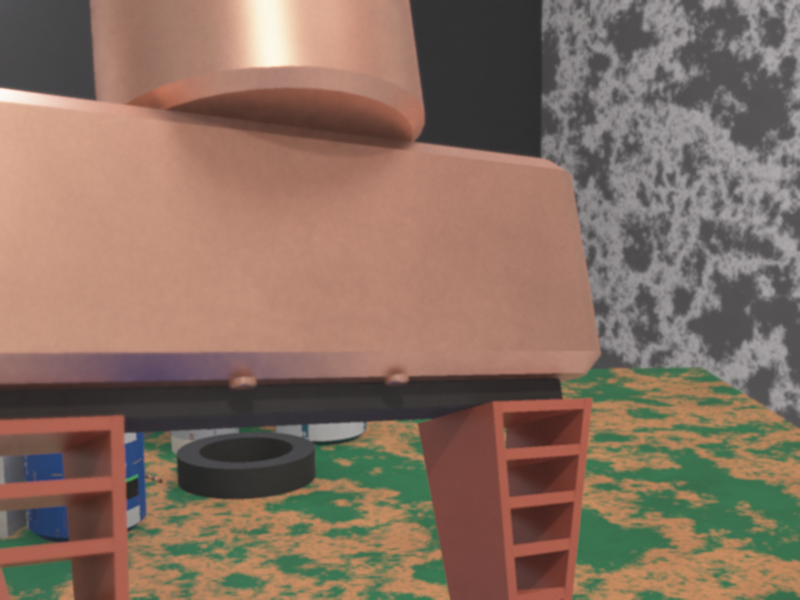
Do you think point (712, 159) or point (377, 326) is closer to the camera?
Point (377, 326).

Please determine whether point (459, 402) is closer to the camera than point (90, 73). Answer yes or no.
Yes.

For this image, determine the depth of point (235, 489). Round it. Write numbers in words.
Eighty-one centimetres.

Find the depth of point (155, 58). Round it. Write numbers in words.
Twenty centimetres.

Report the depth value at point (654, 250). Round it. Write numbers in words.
Four hundred nine centimetres.

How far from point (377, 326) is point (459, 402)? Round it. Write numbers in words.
Three centimetres.

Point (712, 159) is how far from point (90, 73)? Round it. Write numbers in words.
Two hundred nineteen centimetres.

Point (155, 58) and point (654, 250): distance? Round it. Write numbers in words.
Four hundred two centimetres.

